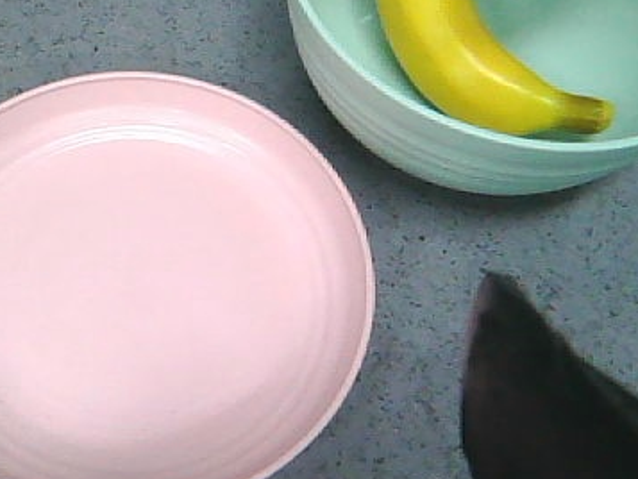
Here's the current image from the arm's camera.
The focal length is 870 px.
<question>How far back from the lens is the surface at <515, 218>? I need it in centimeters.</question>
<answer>42.2 cm</answer>
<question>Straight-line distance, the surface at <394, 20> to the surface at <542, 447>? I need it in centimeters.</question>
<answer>31.4 cm</answer>
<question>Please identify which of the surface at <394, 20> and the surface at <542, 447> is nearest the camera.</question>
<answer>the surface at <542, 447></answer>
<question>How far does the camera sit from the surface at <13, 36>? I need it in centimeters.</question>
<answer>42.8 cm</answer>
